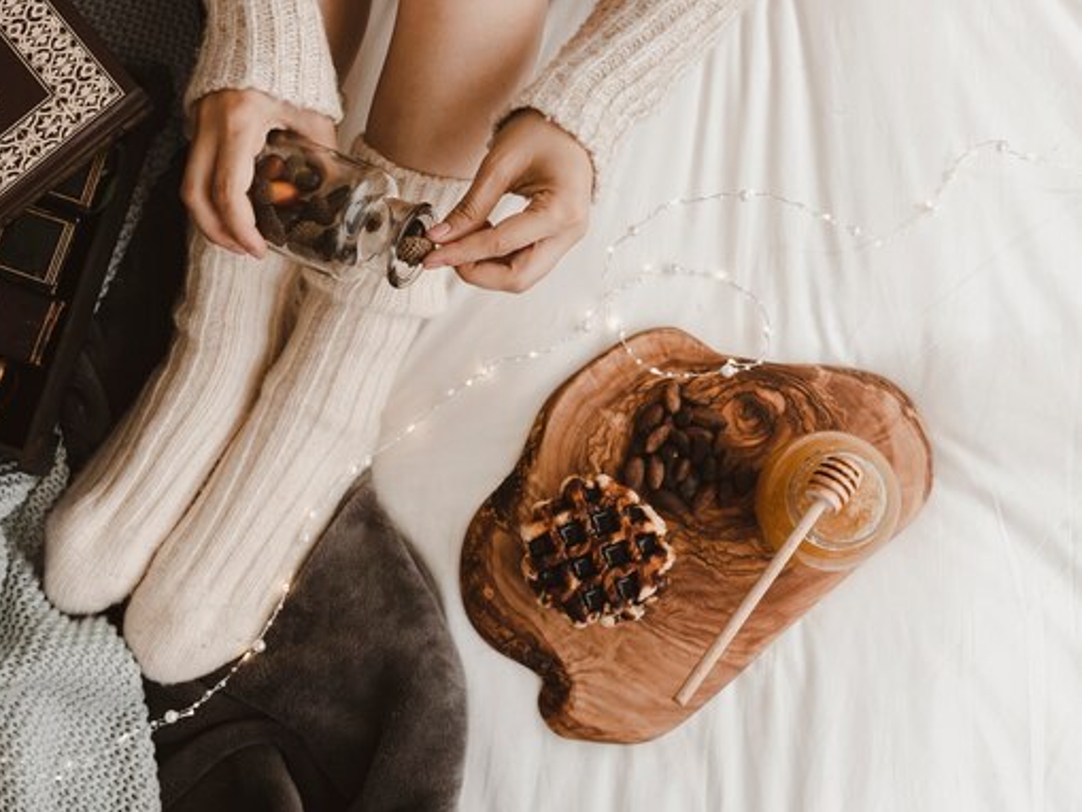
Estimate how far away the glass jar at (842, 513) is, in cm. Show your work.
Endpoints: (755, 500), (903, 500)
Actual span ≈ 9.7 cm
Span in pixels = 903 − 755 = 148 px
Focal length ≈ 1000 px
Distance = focal length × actual span / span in pixels = 1000 × 9.7 / 148 = 65.5 cm
